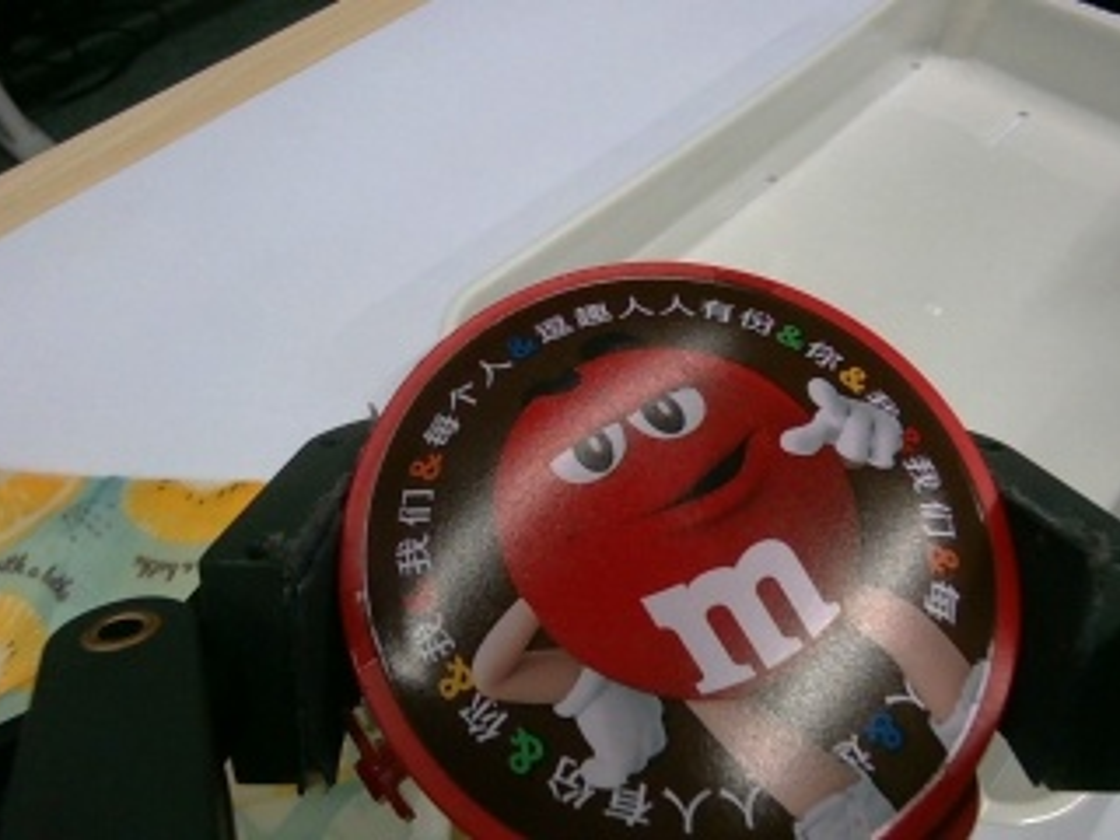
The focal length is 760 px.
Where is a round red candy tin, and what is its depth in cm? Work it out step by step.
Location: (680, 593)
Edges: (344, 549), (1009, 549)
Size in pixels = 1009 - 344 = 665 px
Physical size ≈ 6.6 cm
Distance from the camera = focal length × physical size / size in pixels = 760 × 6.6 / 665 = 7.5 cm
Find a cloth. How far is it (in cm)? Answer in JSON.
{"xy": [33, 547], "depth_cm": 22.4}
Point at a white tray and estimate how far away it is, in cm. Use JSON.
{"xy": [1006, 176], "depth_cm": 32.5}
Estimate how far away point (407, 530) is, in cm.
7.4
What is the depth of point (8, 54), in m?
1.537
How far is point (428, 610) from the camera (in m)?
0.071
